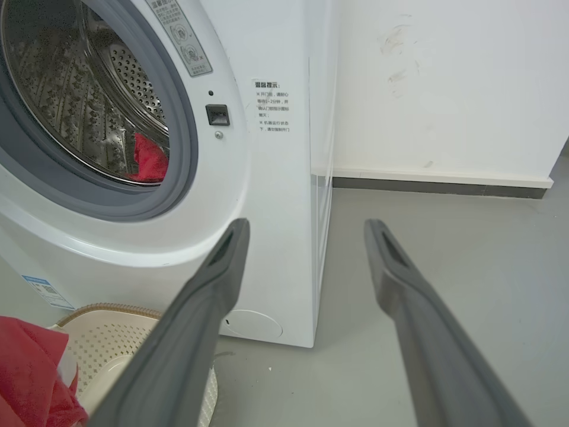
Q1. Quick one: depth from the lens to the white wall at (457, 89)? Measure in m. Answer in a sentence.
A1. The camera is 0.739 metres from the white wall at (457, 89).

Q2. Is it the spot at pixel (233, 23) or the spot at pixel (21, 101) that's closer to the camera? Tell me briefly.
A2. the spot at pixel (233, 23)

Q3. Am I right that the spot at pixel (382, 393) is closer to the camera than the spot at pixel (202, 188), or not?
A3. No

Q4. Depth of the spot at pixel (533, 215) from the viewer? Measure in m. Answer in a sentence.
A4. I'd say 0.818 metres.

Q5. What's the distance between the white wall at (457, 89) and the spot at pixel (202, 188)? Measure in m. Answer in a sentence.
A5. That's roughly 0.732 metres.

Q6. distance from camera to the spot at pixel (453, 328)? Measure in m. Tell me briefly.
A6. Maybe 0.068 metres.

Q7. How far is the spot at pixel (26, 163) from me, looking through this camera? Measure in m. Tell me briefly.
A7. Close to 0.433 metres.

